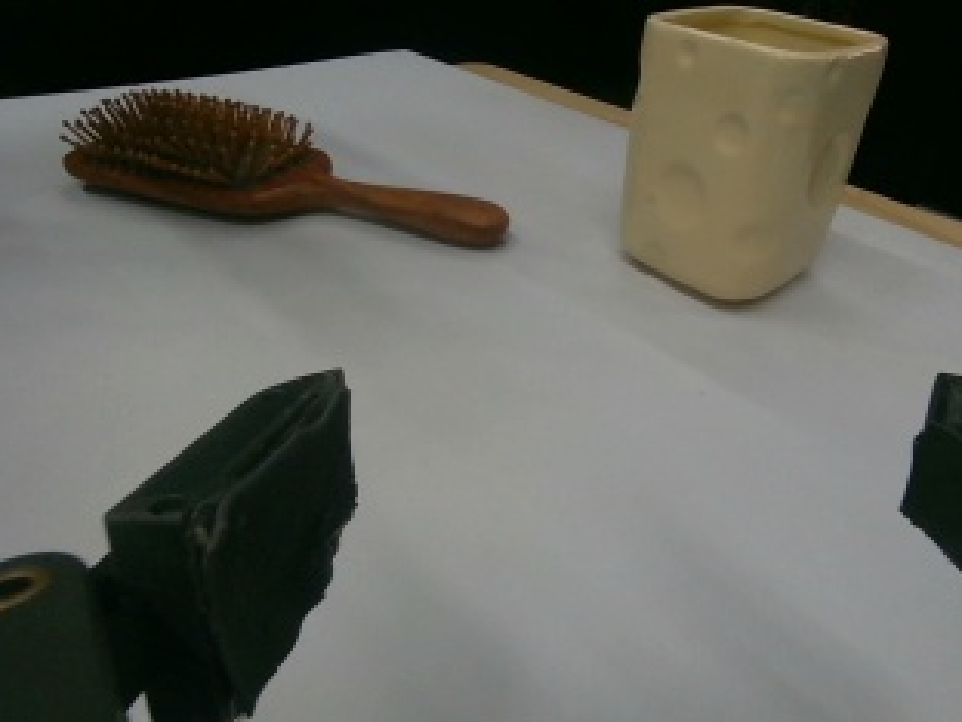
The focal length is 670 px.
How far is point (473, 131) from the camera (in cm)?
47.8
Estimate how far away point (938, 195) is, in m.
1.540
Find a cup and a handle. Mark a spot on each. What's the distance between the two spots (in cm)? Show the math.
Cup: at (756, 87), depth ≈ 24.9 cm
Handle: at (460, 220), depth ≈ 32.7 cm
Offset in the image plane ≈ 12.6 cm
Depth offset = 32.7 - 24.9 = 7.8 cm
Distance = √(offset in the image plane² + depth offset²) = √(12.6² + 7.8²) = 14.8 cm
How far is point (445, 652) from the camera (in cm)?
16.6
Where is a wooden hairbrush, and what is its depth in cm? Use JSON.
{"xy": [195, 149], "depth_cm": 33.7}
